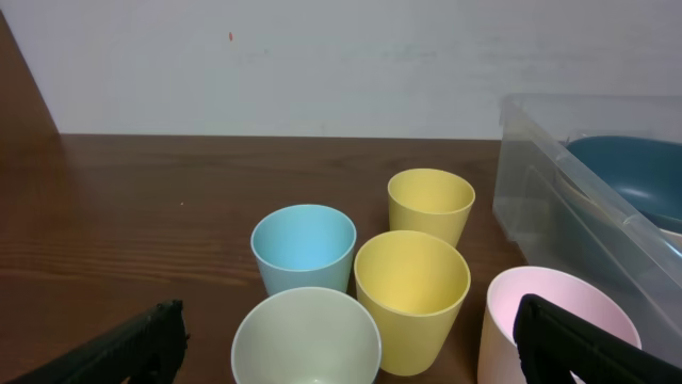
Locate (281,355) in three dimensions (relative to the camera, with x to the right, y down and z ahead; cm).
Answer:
(-3.8, 10.1, 21.3)

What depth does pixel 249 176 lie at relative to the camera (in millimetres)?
495

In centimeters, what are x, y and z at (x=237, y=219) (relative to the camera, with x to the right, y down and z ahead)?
(-12.6, 3.1, 40.9)

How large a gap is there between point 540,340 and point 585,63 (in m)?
0.61

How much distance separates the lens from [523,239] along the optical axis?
1.159 ft

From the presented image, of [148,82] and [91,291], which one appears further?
[148,82]

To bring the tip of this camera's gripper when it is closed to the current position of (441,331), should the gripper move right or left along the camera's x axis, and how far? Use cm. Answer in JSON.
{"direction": "right", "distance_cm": 6.3}

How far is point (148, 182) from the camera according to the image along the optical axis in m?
0.48

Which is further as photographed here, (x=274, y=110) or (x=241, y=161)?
(x=274, y=110)

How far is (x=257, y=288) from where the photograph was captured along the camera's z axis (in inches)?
12.64

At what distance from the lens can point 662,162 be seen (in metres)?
0.36

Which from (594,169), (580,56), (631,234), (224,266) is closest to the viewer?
(631,234)

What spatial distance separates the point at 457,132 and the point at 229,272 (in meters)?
0.44

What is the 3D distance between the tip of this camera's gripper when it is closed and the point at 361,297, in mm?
124

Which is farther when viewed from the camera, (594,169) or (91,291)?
(594,169)

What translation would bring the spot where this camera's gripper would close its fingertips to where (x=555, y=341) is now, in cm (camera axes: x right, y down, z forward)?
(4.2, -0.5, -2.8)

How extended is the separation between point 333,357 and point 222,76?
48.5 cm

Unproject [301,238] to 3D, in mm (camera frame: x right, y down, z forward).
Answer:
(-36, 39, 294)

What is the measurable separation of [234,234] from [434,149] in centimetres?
34.5

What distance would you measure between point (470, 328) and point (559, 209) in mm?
120

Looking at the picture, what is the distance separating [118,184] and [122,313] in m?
0.25

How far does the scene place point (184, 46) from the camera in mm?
536

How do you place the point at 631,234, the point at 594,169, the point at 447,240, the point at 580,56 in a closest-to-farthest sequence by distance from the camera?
the point at 631,234, the point at 447,240, the point at 594,169, the point at 580,56

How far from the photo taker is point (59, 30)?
1.743 ft

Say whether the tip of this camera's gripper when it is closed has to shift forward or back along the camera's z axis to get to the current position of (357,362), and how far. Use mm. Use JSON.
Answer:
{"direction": "forward", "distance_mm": 110}

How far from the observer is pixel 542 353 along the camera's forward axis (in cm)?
6.9

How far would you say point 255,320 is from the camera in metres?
0.19
